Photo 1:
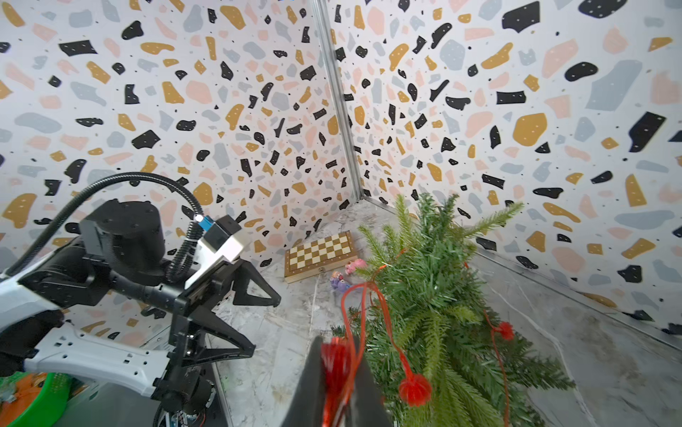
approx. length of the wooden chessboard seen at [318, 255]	0.239 m.
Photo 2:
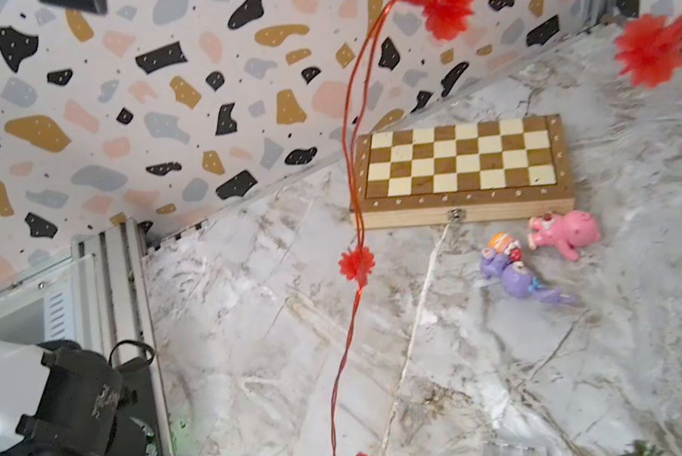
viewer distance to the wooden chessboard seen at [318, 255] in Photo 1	0.788 m.
